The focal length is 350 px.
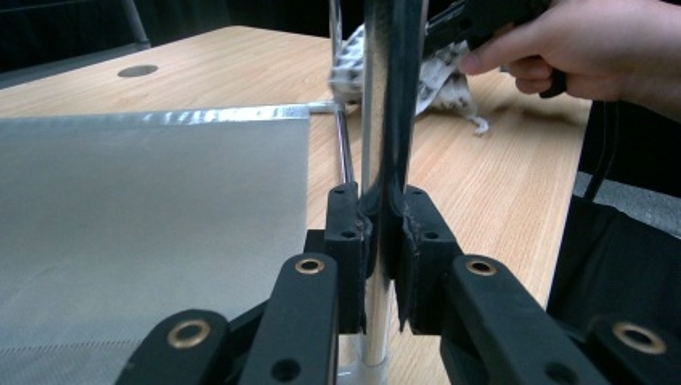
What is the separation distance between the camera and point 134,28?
4.983 ft

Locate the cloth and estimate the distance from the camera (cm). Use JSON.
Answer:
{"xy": [437, 76], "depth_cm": 30.6}

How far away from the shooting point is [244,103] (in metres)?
0.368

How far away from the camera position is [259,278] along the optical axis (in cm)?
18.6

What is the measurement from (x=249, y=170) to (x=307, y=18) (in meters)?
1.254

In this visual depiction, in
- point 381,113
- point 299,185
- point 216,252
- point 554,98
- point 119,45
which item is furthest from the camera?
point 119,45

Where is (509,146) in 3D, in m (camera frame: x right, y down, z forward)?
(0.139, -0.038, 0.286)

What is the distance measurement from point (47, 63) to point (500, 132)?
6.007 feet

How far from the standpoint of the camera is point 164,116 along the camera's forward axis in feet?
1.135

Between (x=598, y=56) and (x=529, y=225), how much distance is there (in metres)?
0.138

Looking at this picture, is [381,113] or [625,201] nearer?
[381,113]

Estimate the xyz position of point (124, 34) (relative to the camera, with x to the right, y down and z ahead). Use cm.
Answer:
(-96.5, -70.9, 154.0)

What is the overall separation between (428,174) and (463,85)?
11.2 cm

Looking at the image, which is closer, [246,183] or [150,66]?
[246,183]

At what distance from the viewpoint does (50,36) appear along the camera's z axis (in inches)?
55.70

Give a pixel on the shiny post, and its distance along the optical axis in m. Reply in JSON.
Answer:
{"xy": [389, 121], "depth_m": 0.071}

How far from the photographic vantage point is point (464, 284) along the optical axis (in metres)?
0.066

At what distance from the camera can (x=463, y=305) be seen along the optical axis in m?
0.065

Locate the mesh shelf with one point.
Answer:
[145, 209]

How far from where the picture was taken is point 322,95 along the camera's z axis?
15.00 inches
